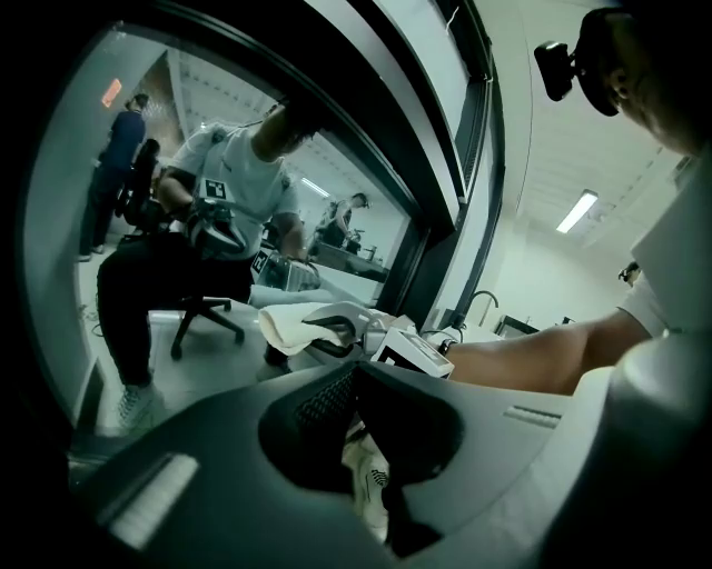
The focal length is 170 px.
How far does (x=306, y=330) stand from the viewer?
8.41 inches

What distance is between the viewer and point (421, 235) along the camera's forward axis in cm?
54.0

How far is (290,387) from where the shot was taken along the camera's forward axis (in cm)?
6.6

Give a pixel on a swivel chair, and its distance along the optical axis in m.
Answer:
[205,311], 0.778 m

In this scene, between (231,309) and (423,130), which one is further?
(231,309)

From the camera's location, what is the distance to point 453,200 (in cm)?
38.6

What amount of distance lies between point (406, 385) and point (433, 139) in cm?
36.3

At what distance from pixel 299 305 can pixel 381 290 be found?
0.409 meters

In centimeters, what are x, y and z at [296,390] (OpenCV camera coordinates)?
(-2.6, 4.7, 6.4)

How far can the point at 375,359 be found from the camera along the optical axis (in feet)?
0.513

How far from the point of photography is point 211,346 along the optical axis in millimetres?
726

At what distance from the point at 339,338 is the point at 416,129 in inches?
13.22

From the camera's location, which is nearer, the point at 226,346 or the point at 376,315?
the point at 376,315

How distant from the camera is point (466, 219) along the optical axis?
1.553ft

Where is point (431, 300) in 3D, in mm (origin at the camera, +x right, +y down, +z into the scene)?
(236, 58, 501)

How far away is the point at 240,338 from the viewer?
0.904m

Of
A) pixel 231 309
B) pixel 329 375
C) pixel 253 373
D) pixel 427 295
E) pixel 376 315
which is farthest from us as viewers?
pixel 231 309

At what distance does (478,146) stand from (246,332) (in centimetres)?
150.8
